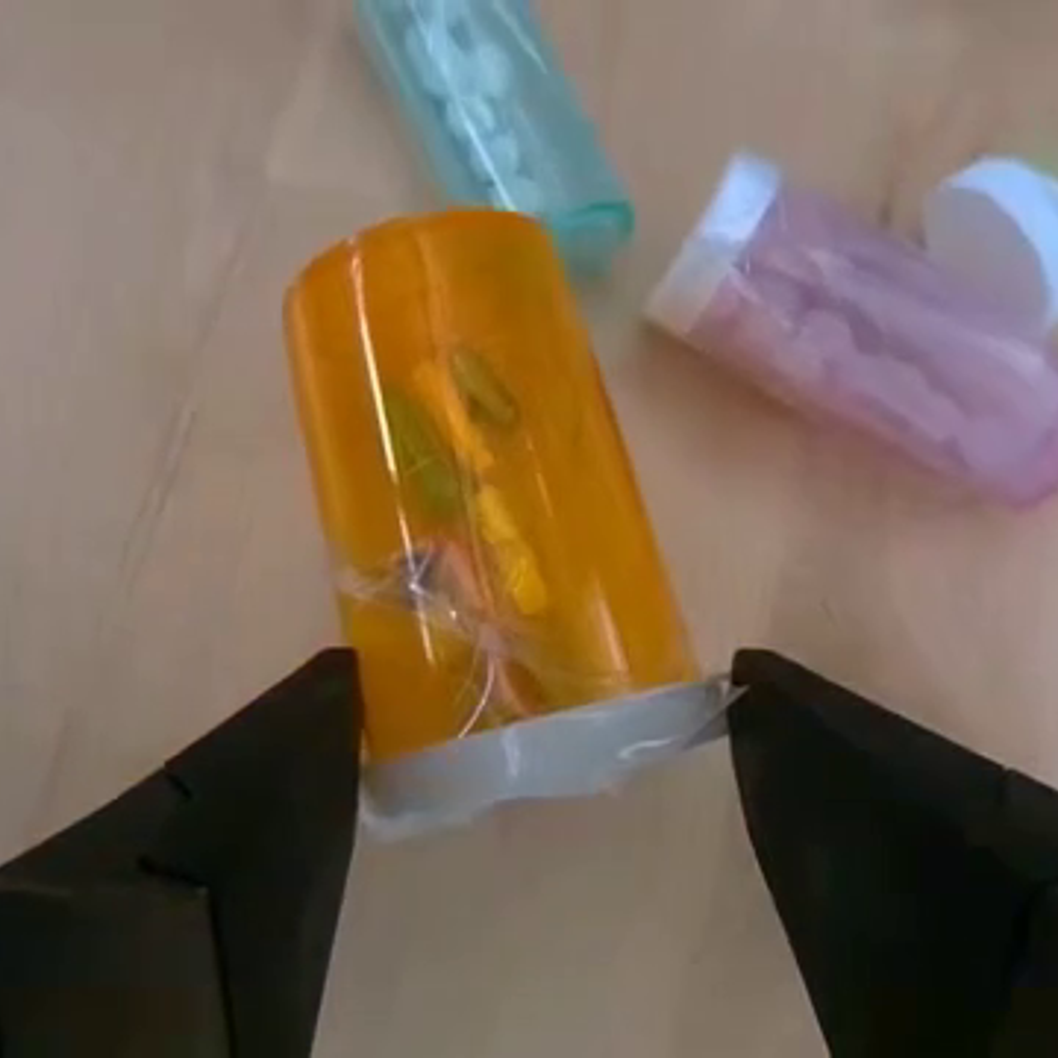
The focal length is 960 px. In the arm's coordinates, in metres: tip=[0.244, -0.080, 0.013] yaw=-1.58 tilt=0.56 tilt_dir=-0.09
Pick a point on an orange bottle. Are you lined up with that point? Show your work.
Orange bottle: at (501, 583)
Spot straight below the gripper: (543, 704)
Gap right in the picture ≈ -0.006 m
Gap up in the picture ≈ 0.012 m
Picture right, in the arm's axes = (cos(yaw), sin(yaw)) = (cos(-1.58), sin(-1.58)) = (-0.009, -1.000)
Picture up, in the arm's axes = (-sin(yaw), cos(yaw)) = (1.000, -0.009)
Move = gap right * picture right + gap up * picture up = -0.006 * (-0.009, -1.000) + 0.012 * (1.000, -0.009) = (0.012, 0.006) m
Goal = tip + move = (0.244, -0.080) + (0.012, 0.006) = (0.256, -0.074) m
Distance to move = sqrt(0.012^2 + 0.006^2) = 0.013 m
Lined up (within 0.02 m)? 0.013 < 0.02, so yes
